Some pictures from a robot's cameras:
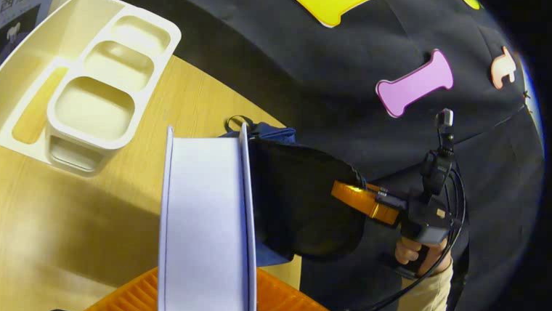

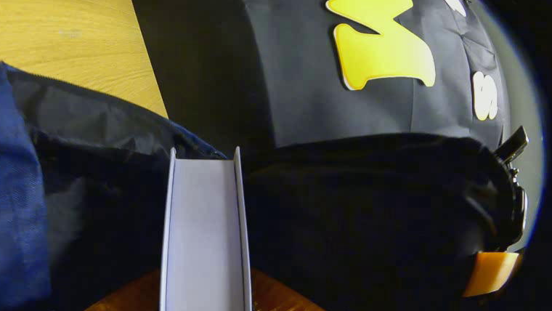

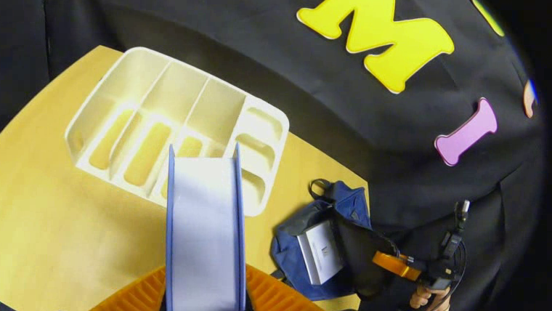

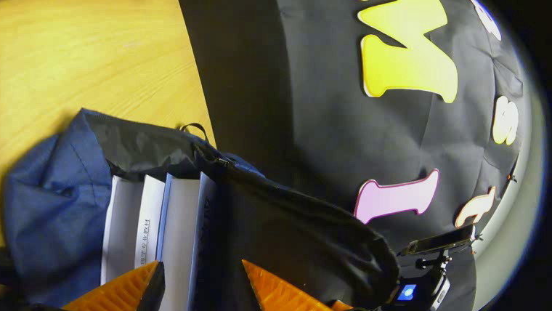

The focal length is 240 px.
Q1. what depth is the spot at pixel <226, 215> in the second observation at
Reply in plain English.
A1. Seen from the camera, the spot at pixel <226, 215> in the second observation lies at a depth of 0.104 m.

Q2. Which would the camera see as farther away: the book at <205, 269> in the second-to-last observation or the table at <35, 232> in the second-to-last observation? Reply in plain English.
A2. Between the book at <205, 269> in the second-to-last observation and the table at <35, 232> in the second-to-last observation, the object deeper in the scene is the table.

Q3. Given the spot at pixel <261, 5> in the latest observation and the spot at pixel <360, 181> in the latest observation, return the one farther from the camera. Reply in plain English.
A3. Of the spot at pixel <261, 5> in the latest observation and the spot at pixel <360, 181> in the latest observation, the one with the larger depth is the spot at pixel <360, 181> in the latest observation.

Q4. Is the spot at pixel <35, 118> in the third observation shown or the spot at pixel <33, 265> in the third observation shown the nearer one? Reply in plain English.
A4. From the camera's viewpoint, the closer of the spot at pixel <35, 118> in the third observation shown and the spot at pixel <33, 265> in the third observation shown is the spot at pixel <33, 265> in the third observation shown.

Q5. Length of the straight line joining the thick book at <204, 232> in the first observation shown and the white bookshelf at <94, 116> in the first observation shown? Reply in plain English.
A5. The thick book at <204, 232> in the first observation shown and the white bookshelf at <94, 116> in the first observation shown sit about 0.226 m from each other.

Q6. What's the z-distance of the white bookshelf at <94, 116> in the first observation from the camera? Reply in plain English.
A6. Judging by eye, the white bookshelf at <94, 116> in the first observation is 0.200 m from the camera.

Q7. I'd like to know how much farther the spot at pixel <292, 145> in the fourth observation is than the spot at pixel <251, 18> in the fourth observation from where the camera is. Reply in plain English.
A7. The depth of the spot at pixel <292, 145> in the fourth observation exceeds that of the spot at pixel <251, 18> in the fourth observation by 0.147 m.

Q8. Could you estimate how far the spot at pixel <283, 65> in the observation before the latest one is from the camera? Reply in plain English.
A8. Measured from the camera, the spot at pixel <283, 65> in the observation before the latest one is 0.530 m away.

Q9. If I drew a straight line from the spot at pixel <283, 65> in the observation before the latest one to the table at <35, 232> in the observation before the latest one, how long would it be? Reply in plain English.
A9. In the real scene, the spot at pixel <283, 65> in the observation before the latest one and the table at <35, 232> in the observation before the latest one are separated by 0.673 m, point to point.

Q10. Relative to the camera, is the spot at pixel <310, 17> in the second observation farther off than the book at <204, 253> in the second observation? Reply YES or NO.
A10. YES

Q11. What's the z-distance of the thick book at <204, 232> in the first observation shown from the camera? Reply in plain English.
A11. The estimated depth of the thick book at <204, 232> in the first observation shown from the camera is 0.089 m.

